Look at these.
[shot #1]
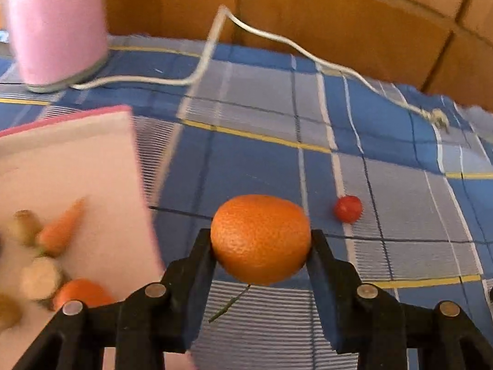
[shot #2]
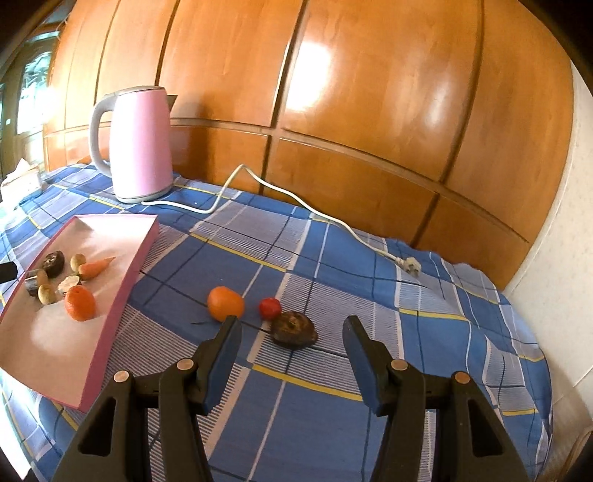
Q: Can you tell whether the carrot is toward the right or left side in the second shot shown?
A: left
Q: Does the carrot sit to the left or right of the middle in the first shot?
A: left
